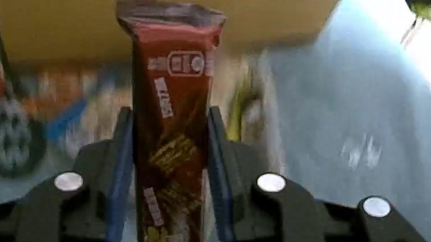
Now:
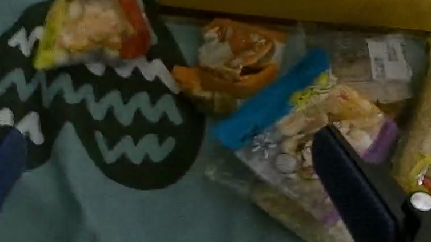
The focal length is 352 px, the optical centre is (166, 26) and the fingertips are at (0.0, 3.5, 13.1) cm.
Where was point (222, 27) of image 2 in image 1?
[50, 73]
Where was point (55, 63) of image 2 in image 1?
out of view
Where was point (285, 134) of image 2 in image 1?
[85, 129]
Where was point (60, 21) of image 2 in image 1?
out of view
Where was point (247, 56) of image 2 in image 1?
[62, 87]
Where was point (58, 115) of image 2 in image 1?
out of view
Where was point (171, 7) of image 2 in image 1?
[19, 63]
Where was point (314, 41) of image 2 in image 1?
[109, 71]
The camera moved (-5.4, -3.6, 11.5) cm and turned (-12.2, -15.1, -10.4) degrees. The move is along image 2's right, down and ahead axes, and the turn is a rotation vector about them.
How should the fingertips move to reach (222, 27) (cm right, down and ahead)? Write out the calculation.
In image 1: (50, 73)
Lens distortion: too large to triangulate
Estimated depth ≈ 19.5 cm
Right of the camera = (x - centre x) × depth / focal length = (222 - 166) × 19.5 / 352 = 3.1 cm
Down from the camera = (y - centre y) × depth / focal length = (27 - 26) × 19.5 / 352 = 0.1 cm
Offset = (right, down, depth) - fingertips = (3.1, 0.1, 19.5) - (0.0, 3.5, 13.1) = (3.1, -3.4, 6.4) cm
Would closing now pinch that exact spot? no
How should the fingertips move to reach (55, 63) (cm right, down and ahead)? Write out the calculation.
In image 1: out of view, so can't triangulate
Estimated depth ≈ 17.1 cm
Right of the camera ≈ -5.7 cm
Down from the camera ≈ 1.9 cm
Offset = (right, down, depth) - fingertips = (-5.7, 1.9, 17.1) - (0.0, 3.5, 13.1) = (-5.7, -1.6, 4.0) cm
Would closing now pinch that exact spot? no
